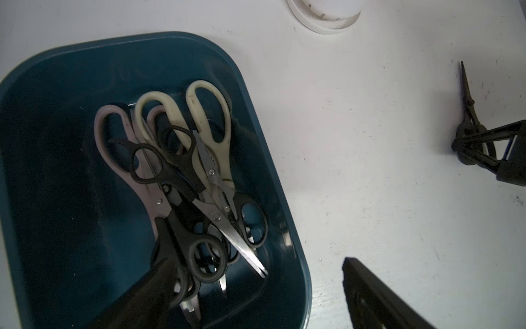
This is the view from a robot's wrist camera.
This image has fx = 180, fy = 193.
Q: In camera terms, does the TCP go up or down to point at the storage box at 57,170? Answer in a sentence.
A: The answer is up.
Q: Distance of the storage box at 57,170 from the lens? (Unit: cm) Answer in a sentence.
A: It's about 14.3 cm away.
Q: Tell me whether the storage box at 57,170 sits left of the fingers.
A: Yes
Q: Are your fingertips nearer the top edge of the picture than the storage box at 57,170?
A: No.
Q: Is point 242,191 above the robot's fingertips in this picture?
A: Yes.
